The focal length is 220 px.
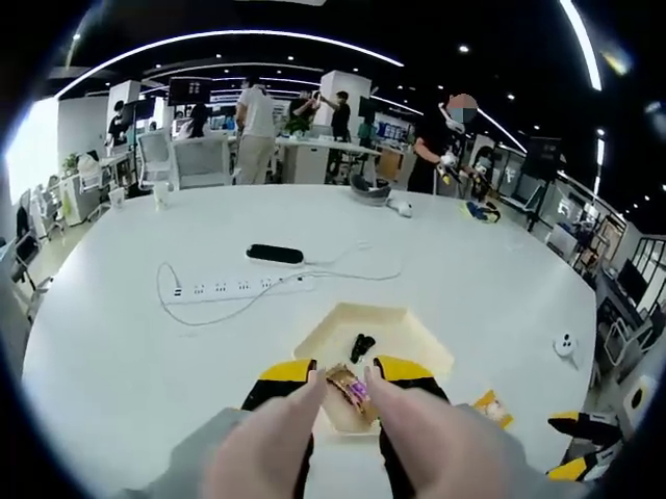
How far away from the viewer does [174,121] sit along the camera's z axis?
5.007 feet

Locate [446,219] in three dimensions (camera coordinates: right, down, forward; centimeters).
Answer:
(45.5, -15.6, 85.8)

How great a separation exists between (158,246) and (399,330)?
540 mm

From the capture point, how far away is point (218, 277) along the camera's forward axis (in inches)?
14.11

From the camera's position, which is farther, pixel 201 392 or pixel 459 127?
pixel 459 127

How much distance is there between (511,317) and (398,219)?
0.486m

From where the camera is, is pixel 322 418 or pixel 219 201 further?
pixel 219 201

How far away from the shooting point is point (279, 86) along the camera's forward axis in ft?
14.902

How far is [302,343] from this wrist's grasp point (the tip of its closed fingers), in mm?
148

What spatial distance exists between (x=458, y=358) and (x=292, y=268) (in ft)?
1.121

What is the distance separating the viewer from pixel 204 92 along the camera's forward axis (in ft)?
5.372

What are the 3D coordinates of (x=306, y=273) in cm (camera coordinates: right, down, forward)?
(-6.5, 3.3, 41.3)

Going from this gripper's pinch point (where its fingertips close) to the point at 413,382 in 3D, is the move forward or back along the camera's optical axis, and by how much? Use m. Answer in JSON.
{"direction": "back", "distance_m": 0.057}

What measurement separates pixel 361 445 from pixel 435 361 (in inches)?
6.30

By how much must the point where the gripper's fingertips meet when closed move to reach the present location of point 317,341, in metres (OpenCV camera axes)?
(-0.028, 0.063, 0.153)

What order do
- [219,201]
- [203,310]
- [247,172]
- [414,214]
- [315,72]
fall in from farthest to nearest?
[315,72], [247,172], [414,214], [219,201], [203,310]

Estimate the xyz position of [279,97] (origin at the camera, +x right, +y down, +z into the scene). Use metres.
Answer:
(-1.679, -4.363, 4.715)

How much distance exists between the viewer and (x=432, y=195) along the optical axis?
3.881ft

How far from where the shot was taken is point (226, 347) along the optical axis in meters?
0.252

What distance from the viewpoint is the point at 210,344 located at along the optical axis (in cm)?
24.8

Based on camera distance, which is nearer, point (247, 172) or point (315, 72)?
point (247, 172)

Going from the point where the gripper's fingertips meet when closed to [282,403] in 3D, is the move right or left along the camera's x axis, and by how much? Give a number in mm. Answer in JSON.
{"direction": "left", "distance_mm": 19}

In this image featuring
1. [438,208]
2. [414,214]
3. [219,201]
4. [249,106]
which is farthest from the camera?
[249,106]

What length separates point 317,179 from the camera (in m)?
2.664

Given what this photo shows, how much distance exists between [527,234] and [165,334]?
177.1 centimetres

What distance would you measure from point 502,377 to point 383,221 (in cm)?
55.8

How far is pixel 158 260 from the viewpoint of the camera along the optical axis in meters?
0.352
